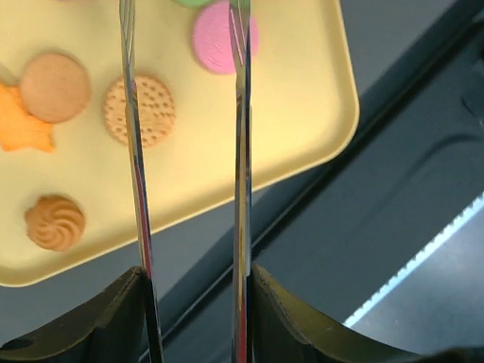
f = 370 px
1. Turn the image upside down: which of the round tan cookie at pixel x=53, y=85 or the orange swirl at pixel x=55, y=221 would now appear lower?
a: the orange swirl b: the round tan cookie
b
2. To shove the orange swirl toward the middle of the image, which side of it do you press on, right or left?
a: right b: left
b
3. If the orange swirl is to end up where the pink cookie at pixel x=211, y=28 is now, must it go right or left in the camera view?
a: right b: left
a
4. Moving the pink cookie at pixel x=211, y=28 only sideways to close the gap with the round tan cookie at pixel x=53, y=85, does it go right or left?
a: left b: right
a
